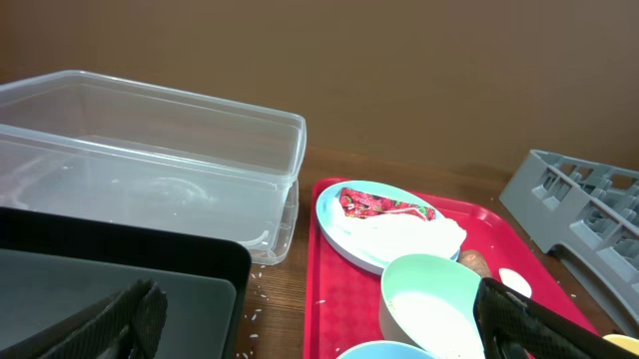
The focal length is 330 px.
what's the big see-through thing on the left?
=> a clear plastic bin
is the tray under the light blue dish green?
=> No, the tray under it is red.
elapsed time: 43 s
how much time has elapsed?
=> 43 seconds have elapsed.
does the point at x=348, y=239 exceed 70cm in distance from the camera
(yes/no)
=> no
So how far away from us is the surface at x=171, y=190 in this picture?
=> 30.2cm
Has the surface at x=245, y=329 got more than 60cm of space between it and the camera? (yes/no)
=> no
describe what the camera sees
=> A dark tabletop holds a clear plastic bin, a black tray, a grey slotted rack and a red tray with pastel dishes and cups, with dark gripper fingers at the bottom edge.
